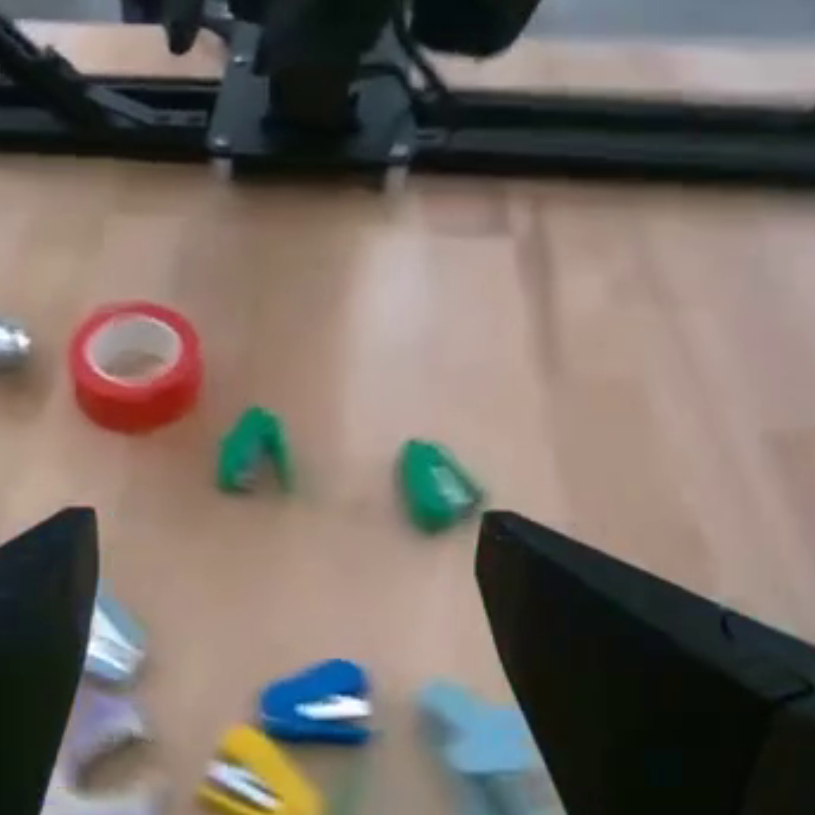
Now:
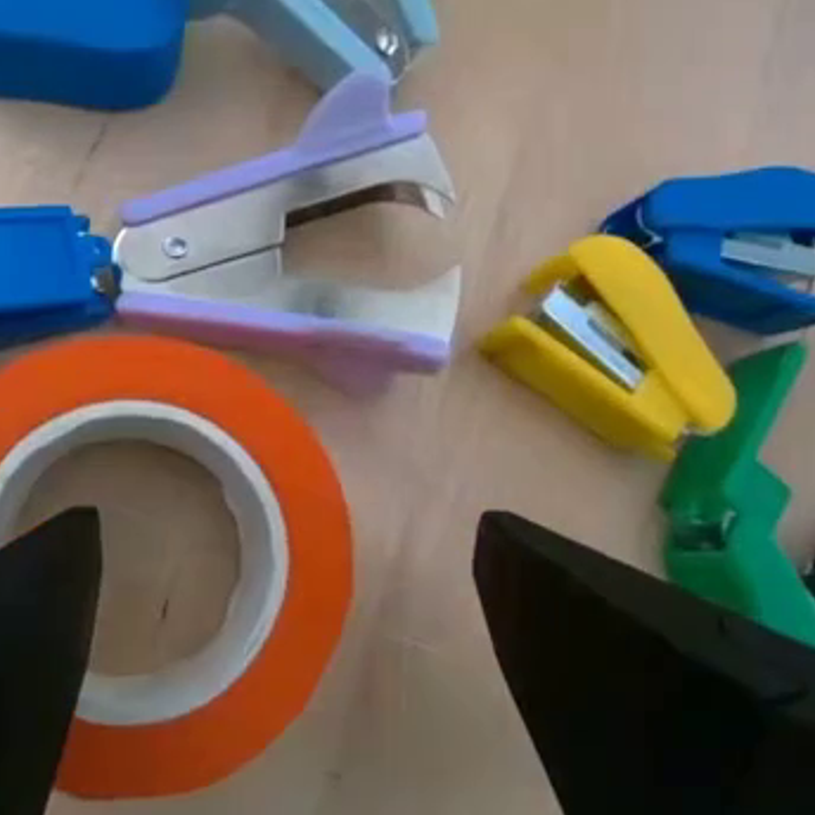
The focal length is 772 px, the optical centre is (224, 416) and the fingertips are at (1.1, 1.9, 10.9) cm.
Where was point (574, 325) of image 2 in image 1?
[233, 782]
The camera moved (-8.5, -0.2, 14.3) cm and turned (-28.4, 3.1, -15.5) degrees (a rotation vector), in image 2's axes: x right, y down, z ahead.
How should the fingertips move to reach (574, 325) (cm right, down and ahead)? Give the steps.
In image 1: (233, 782)
Lens distortion: small
Without the rotation = (233, 782) rotated by (28.4, -3.1, 15.5) degrees = (152, 365)
Shift in x = 152 - 574 = -422 px
Pixels from centre = 152 - 224 = -72 px
Depth = (focal length * move right - pixels from centre * move ahead) / shift = (772 * (-8.5) - (-72) * 14.3) / (-422) = (-6562 - (-1029.6)) / (-422) = -5532.4 / (-422) = 13.1 cm
Right of the camera = (x - centre x) * depth / focal length = (574 - 224) * 13.1 / 772 = 5.9 cm
Down from the camera = (y - centre y) * depth / focal length = (325 - 416) * 13.1 / 772 = -1.5 cm
From the fingertips = (right, down, depth) - fingertips = (5.9, -1.5, 13.1) - (1.1, 1.9, 10.9) = (4.8, -3.4, 2.2) cm
If I closed now, would that point be between the fingertips? no
